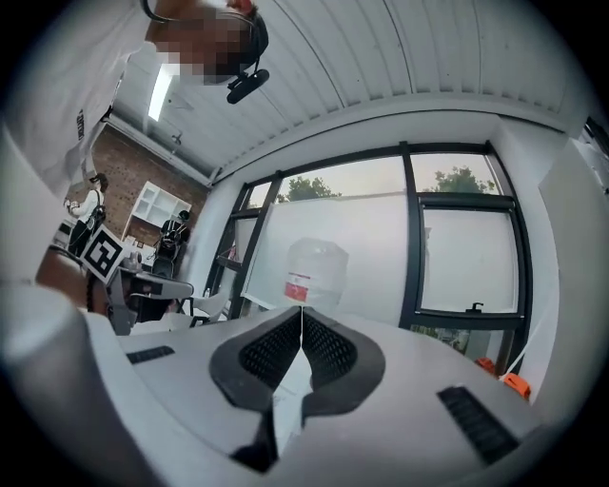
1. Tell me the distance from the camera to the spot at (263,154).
1.87 metres
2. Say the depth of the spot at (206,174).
2.78 metres
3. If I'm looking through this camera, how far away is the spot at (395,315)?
0.80 metres
